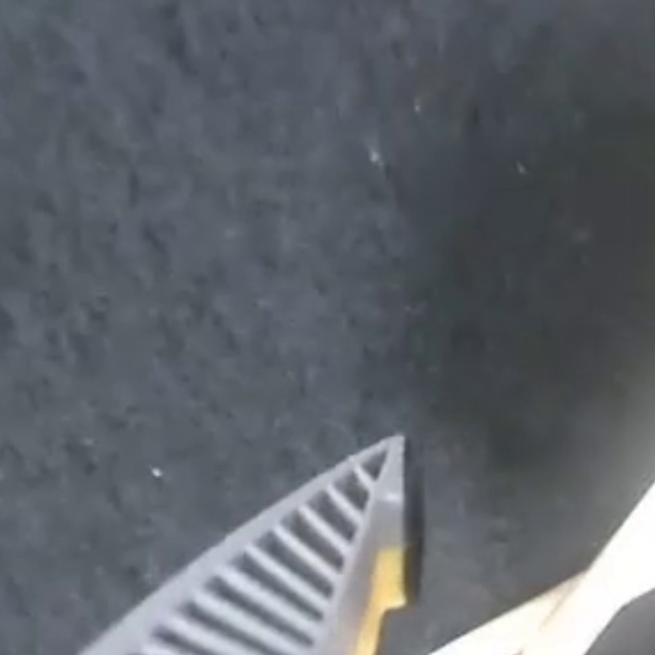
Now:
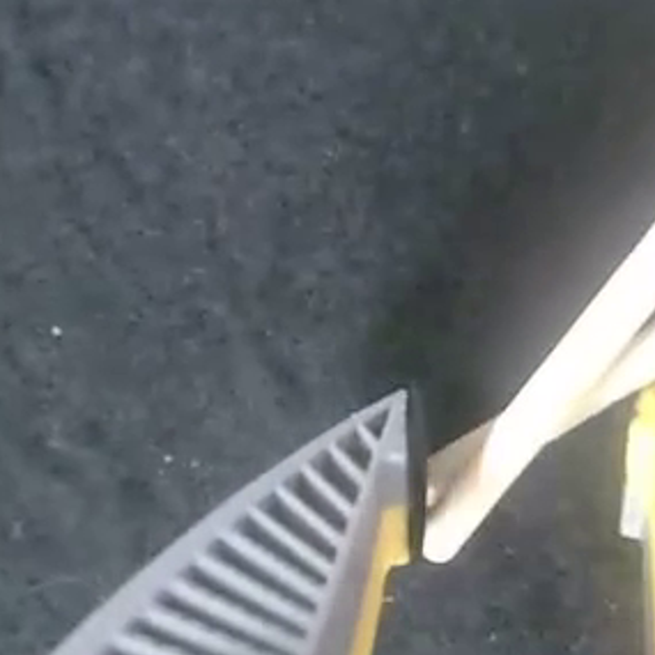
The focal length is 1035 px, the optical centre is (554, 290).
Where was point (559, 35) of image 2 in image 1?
[618, 205]
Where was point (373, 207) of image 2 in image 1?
[447, 360]
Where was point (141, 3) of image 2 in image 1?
[240, 180]
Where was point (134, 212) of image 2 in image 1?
[230, 364]
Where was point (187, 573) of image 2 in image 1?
on the gripper
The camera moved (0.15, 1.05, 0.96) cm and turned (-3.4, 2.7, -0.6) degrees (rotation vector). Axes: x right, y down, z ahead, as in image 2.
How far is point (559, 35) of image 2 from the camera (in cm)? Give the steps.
Match in image 1: (618, 205)
Lens distortion: small
With the camera's turn undone = (618, 205) rotated by (3.4, -2.7, 0.6) degrees = (571, 143)
Parallax in y = 143 − 35 = 108 px
Pixels from centre = 143 − 290 = -147 px
Depth = (focal length × move down − pixels from centre × move ahead) / parallax = (1035 × 1.05 − (-147) × 0.96) / 108 = (1086.75 − (-141.12)) / 108 = 1227.87 / 108 = 11.4 cm
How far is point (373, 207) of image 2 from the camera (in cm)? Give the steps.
Match in image 1: (447, 360)
Lens distortion: small
With the camera's turn undone = (447, 360) rotated by (3.4, -2.7, 0.6) degrees = (397, 297)
Parallax in y = 297 − 207 = 90 px
Pixels from centre = 297 − 290 = 7 px
Depth = (focal length × move down − pixels from centre × move ahead) / parallax = (1035 × 1.05 − 7 × 0.96) / 90 = (1086.75 − 6.72) / 90 = 1080.03 / 90 = 12.0 cm
